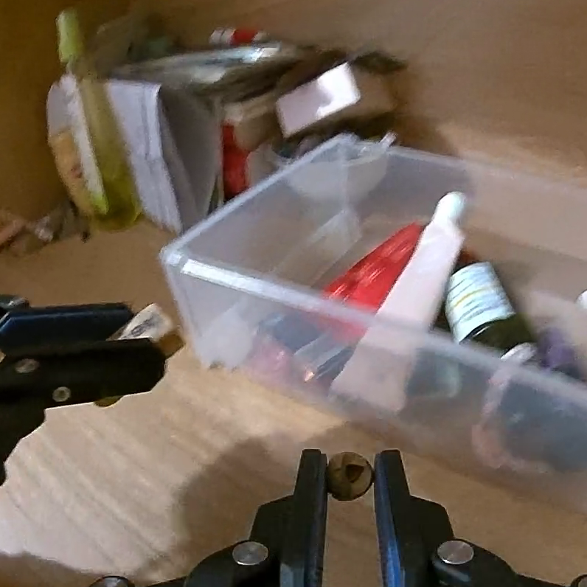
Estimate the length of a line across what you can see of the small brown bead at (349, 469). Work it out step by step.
True span ≈ 1.3 cm
Edges: (349, 452), (349, 501)
Span in the image = 501 − 452 = 49 px
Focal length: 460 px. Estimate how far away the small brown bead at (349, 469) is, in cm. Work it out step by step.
Distance = focal length × true span / span in the image = 460 × 1.3 / 49 = 12.2 cm
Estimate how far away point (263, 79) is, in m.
0.314
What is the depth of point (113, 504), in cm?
19.0
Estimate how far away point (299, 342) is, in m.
0.192
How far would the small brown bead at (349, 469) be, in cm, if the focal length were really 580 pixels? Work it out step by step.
Distance = focal length × true span / span in the image = 580 × 1.3 / 49 = 15.4 cm
